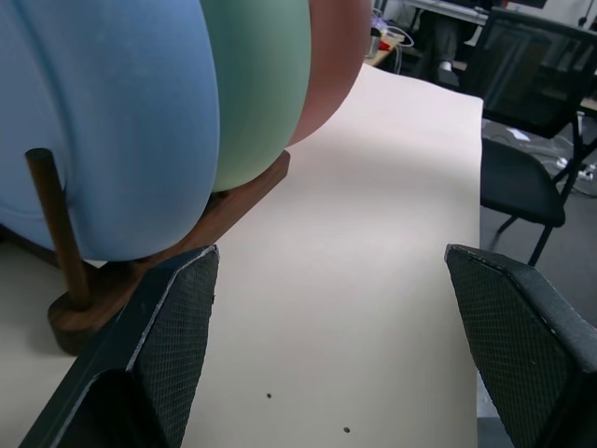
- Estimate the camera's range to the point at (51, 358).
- About 6.7 inches.
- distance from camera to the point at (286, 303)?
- About 8.8 inches.
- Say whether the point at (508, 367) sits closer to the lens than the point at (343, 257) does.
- Yes.
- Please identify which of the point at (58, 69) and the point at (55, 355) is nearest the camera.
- The point at (58, 69).
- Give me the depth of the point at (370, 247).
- About 11.0 inches.
